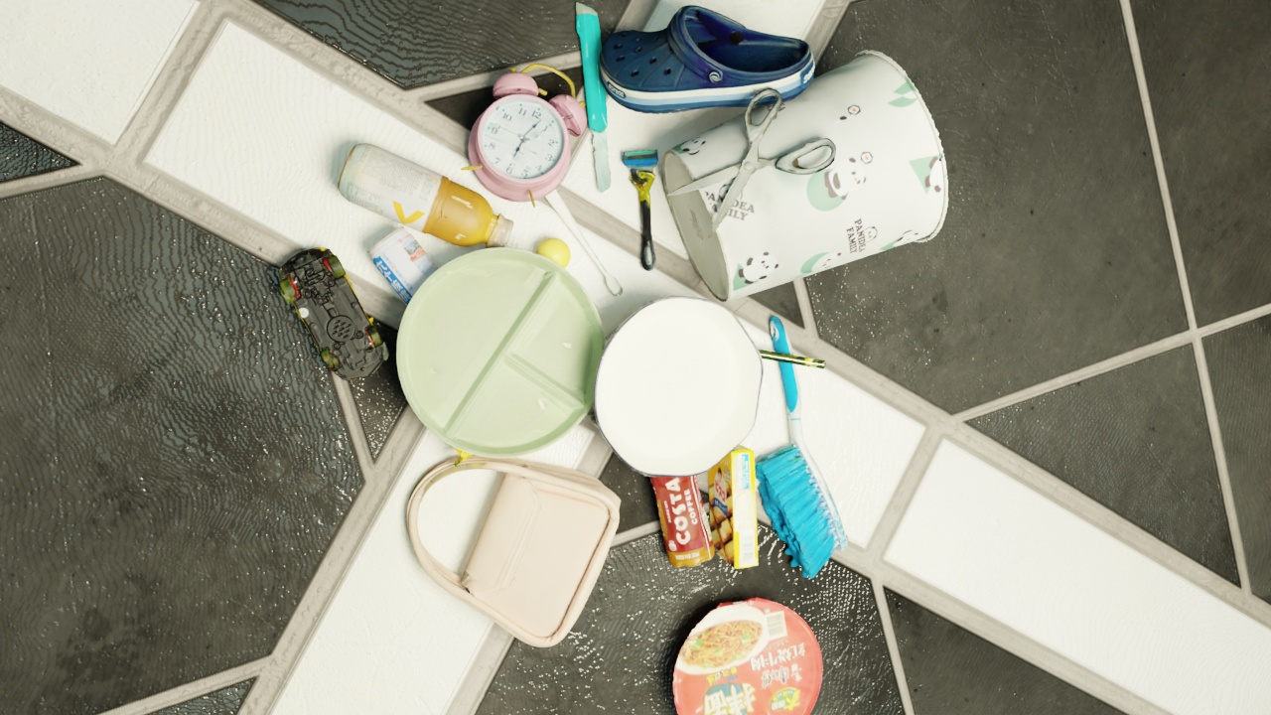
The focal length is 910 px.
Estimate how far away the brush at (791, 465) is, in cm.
113.7
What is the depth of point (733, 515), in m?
1.08
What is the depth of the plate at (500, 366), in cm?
100.2
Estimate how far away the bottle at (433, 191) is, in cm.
100.7
